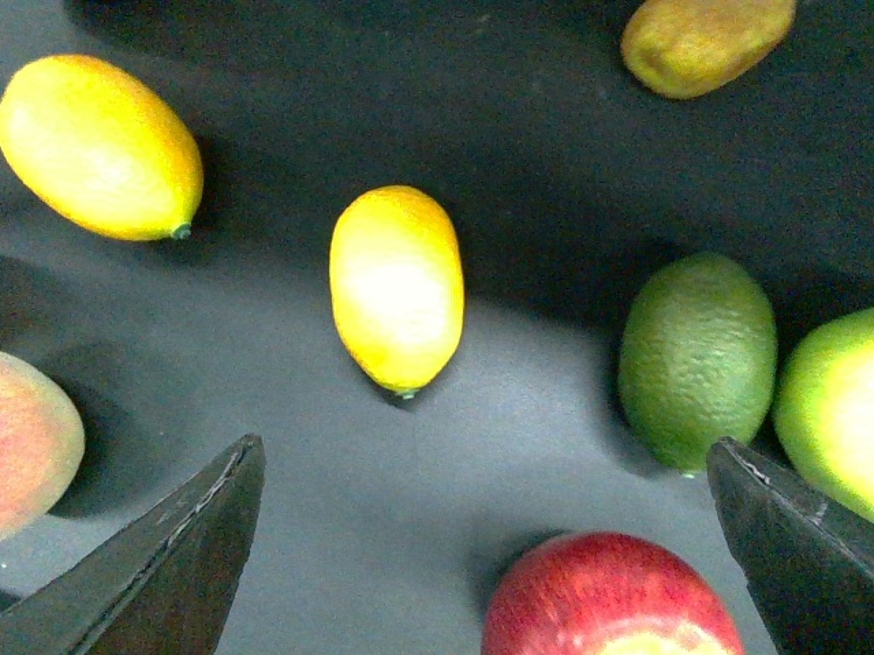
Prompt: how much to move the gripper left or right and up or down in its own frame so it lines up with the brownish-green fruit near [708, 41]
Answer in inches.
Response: To center the brownish-green fruit near [708, 41] on the tool axis, the gripper moves 4.3in to the right and 2.5in up.

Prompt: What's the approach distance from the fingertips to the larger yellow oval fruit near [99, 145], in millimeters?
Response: Approximately 140mm.

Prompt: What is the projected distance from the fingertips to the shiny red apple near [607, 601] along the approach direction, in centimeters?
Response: That'd be 2.8cm.

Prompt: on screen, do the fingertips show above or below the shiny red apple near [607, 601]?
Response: In the photo, the fingertips are above the shiny red apple near [607, 601].

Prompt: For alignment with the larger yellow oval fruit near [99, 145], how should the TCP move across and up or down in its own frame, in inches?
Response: In the gripper frame, pointing the fingers straight at the larger yellow oval fruit near [99, 145] calls for a shift of 5.5in to the left and 1.1in up.

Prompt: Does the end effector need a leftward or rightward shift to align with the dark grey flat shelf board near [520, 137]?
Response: My answer: right.

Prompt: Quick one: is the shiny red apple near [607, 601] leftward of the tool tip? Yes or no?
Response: No.

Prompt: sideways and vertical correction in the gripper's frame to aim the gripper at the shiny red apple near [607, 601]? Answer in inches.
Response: The alignment correction needed for the shiny red apple near [607, 601] in the gripper frame is 1.8in to the right and 3.4in down.

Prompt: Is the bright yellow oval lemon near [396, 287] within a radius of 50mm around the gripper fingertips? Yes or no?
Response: No.

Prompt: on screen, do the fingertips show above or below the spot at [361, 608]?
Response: The fingertips appear above the spot at [361, 608] in the picture.

